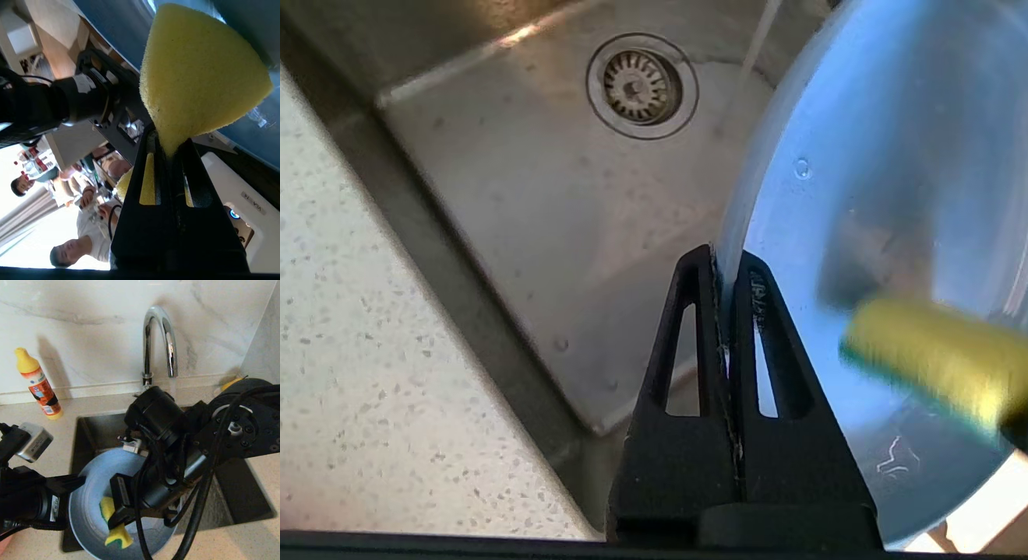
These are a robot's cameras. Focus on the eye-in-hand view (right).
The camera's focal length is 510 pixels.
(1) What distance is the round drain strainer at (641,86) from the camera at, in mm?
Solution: 530 mm
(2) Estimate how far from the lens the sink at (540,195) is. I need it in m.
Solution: 0.48 m
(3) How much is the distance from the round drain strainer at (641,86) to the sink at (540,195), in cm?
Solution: 16 cm
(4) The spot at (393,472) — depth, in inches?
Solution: 9 in
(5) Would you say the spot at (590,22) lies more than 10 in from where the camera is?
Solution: yes
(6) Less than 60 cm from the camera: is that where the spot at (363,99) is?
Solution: yes
